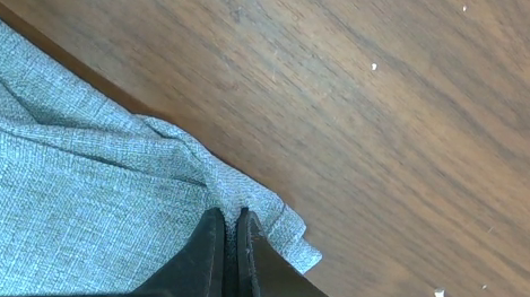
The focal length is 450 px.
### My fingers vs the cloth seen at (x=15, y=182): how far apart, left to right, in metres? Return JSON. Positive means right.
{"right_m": -0.067}

